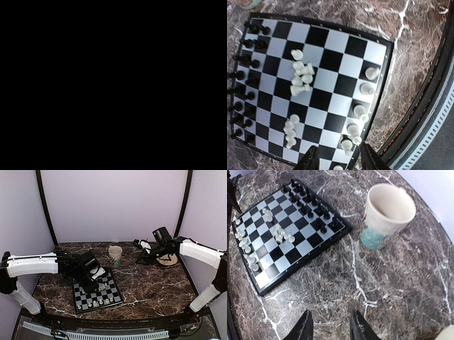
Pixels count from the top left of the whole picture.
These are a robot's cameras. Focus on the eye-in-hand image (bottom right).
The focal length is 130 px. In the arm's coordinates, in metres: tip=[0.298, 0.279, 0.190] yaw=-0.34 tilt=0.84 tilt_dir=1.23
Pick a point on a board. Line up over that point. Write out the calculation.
Board: at (309, 249)
Going straight down, the gripper lands at: (332, 307)
Error right in the image ≈ -0.053 m
Error up in the image ≈ 0.131 m
Image right, in the arm's axes = (cos(yaw), sin(yaw)) = (cos(-0.34), sin(-0.34)) = (0.943, -0.333)
Image up, in the arm's axes = (-sin(yaw), cos(yaw)) = (0.333, 0.943)
Move = error right × image right + error up × image up = -0.053 × (0.943, -0.333) + 0.131 × (0.333, 0.943) = (-0.006, 0.141) m
New position = tip + move = (0.298, 0.279) + (-0.006, 0.141) = (0.292, 0.420) m
Distance to move = √((-0.006)² + 0.141²) = 0.141 m
Lined up to begin with (within 0.02 m)? 0.141 ≥ 0.02, so no
